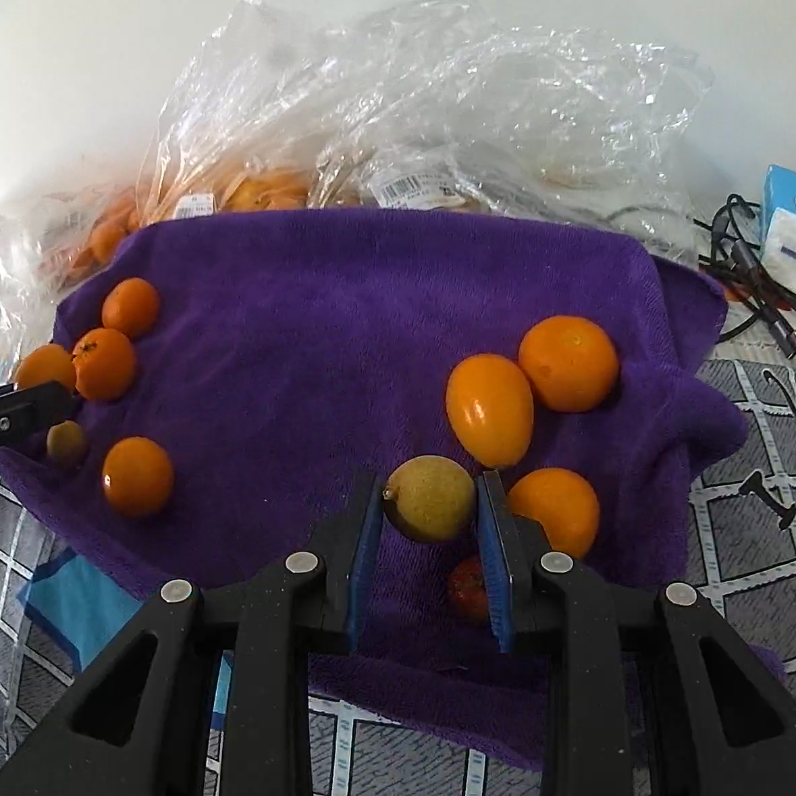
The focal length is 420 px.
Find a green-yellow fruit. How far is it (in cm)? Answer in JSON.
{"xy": [429, 498], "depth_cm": 10.5}
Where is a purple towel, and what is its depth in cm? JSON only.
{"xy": [306, 343], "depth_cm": 19.6}
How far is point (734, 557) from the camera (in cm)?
11.4
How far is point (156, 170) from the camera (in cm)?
27.6
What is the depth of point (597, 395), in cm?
14.6
